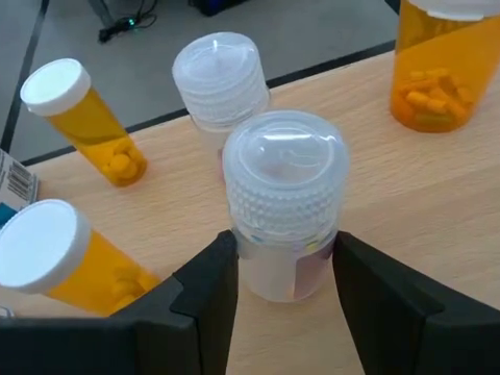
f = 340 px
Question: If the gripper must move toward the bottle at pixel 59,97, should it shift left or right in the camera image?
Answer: Left.

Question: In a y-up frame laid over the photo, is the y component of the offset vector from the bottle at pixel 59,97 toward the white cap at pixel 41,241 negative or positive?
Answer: Negative.

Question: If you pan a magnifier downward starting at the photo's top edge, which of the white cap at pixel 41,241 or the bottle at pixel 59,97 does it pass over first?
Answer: The bottle.

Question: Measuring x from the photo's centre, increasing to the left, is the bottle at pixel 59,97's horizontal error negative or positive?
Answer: Positive.

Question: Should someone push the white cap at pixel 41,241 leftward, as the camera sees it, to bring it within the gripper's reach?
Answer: No.

